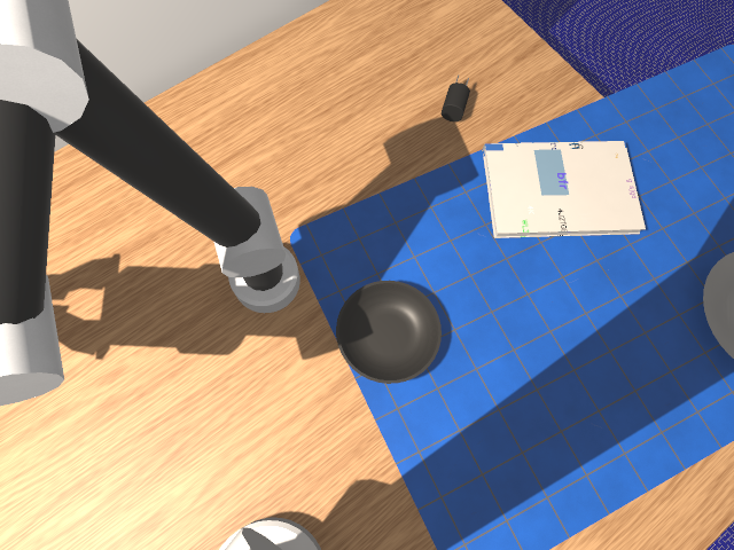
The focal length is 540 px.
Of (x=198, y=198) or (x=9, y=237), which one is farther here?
(x=198, y=198)

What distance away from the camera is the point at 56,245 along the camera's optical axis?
1.940 ft

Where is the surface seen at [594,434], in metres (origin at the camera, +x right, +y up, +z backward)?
(0.231, -0.162, -0.543)

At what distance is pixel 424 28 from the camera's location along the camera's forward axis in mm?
709

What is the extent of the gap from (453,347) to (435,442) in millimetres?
99

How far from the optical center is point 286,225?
1.998 feet

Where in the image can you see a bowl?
(388, 331)

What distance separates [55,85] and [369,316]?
39.7 centimetres

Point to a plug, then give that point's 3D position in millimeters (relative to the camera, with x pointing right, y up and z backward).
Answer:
(455,101), at (105, 206, -635)

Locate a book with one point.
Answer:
(561, 189)

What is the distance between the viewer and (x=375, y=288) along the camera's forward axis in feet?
1.855

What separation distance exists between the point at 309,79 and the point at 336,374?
372 mm

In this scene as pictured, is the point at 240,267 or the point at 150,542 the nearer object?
the point at 240,267

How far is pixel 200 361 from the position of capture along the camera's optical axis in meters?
0.555

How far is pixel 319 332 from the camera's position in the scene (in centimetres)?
56.9

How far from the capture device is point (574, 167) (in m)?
0.629

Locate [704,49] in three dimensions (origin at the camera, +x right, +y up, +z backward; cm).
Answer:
(104.4, 69.6, -165.7)

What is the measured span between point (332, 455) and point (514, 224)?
318 millimetres

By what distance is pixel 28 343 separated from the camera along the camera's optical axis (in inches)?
10.07
